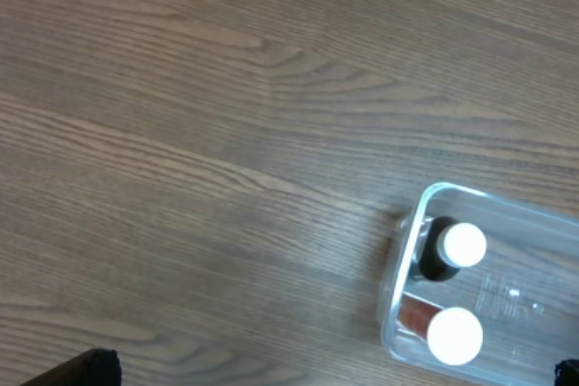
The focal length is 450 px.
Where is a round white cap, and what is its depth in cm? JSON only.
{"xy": [454, 337], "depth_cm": 27.4}
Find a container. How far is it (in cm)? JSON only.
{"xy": [578, 291], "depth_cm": 43.0}
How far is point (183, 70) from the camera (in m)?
0.42
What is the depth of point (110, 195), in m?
0.40
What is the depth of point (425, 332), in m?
0.29
